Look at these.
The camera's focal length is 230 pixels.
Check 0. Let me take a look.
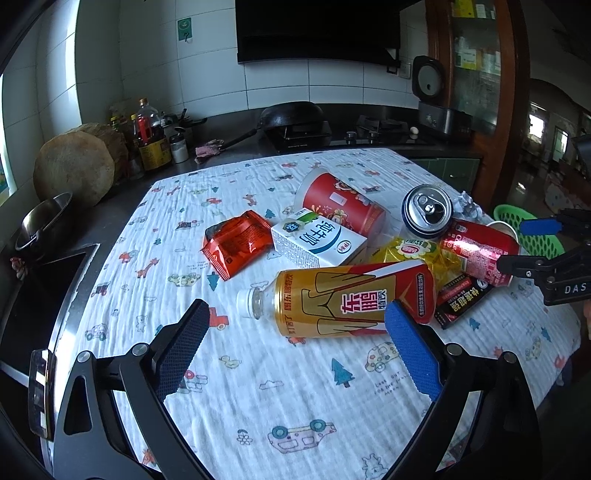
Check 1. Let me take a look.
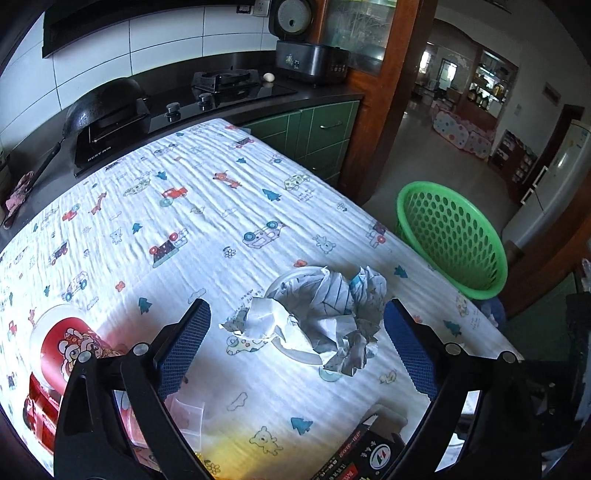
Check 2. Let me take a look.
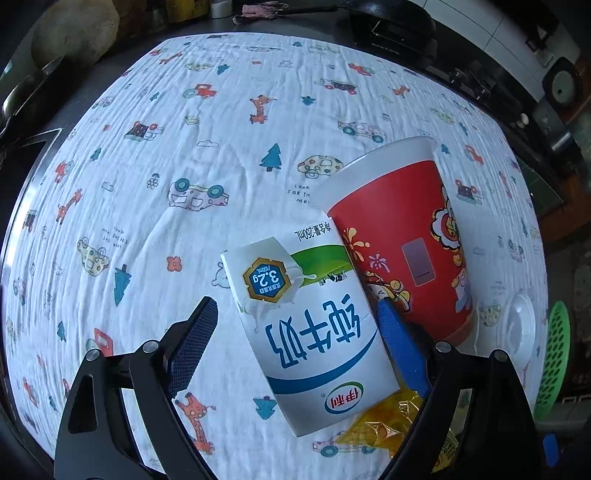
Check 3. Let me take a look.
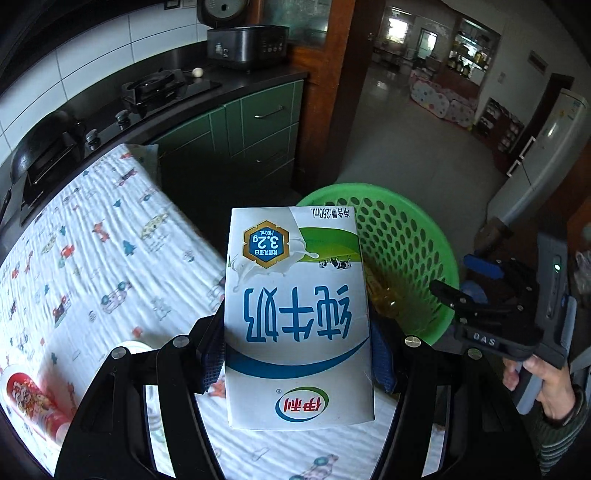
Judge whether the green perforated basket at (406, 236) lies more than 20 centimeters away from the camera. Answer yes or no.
yes

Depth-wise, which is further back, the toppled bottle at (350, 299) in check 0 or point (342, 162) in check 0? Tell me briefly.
Point (342, 162) in check 0, I'd say.

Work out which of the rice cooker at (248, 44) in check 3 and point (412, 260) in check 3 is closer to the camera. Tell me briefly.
Point (412, 260) in check 3 sits closer.

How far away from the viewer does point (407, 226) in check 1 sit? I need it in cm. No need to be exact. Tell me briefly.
Looks like 32 centimeters.

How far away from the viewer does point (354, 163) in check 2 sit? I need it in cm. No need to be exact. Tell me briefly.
Looks like 10 centimeters.

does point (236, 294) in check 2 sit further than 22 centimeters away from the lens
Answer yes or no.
no

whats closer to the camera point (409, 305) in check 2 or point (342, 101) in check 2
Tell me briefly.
Pretty sure it's point (409, 305) in check 2.

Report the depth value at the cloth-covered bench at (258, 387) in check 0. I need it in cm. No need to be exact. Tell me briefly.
17 centimeters or so.

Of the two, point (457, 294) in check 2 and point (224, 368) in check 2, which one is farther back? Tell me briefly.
Point (224, 368) in check 2 is the more distant one.

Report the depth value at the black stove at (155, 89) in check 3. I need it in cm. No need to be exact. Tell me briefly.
53 centimeters, roughly.

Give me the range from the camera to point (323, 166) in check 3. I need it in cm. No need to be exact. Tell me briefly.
It's roughly 116 centimeters from the lens.

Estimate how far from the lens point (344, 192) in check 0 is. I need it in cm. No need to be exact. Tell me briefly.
That's 30 centimeters.

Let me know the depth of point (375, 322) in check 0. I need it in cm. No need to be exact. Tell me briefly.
About 17 centimeters.

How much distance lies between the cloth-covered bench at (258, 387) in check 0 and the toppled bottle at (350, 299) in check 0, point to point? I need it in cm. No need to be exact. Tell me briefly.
About 12 centimeters.

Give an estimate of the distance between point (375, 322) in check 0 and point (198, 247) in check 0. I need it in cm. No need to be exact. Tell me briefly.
The distance is about 28 centimeters.

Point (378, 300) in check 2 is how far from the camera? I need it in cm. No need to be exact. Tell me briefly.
Roughly 12 centimeters.

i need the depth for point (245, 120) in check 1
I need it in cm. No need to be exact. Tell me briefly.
Depth: 57 centimeters.

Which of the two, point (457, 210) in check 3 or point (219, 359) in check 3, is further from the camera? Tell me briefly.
It would be point (457, 210) in check 3.

